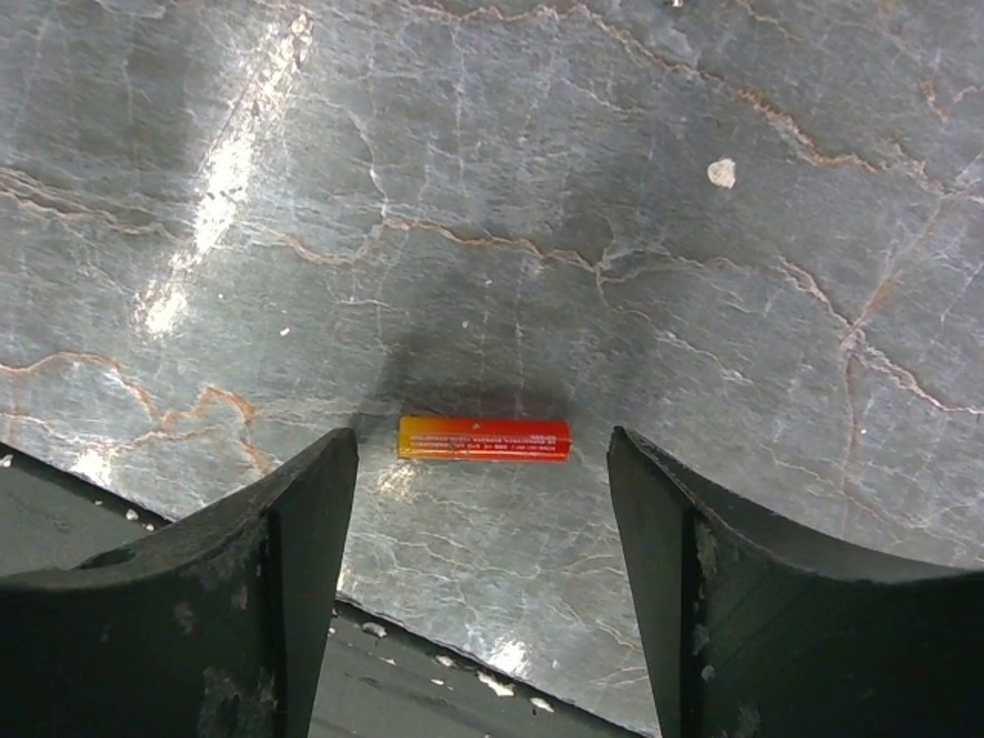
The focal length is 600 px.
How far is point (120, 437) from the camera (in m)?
0.151
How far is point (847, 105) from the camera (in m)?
0.136
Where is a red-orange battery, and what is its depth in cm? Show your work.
Pixel: (477, 438)
Opposite edges: (398, 437), (570, 441)
Span in the image = √((570 - 398)² + (441 - 437)²) = 172 px
Real span ≈ 4.2 cm
Distance = focal length × real span / span in the image = 600 × 4.2 / 172 = 14.7 cm
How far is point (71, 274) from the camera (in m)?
0.138
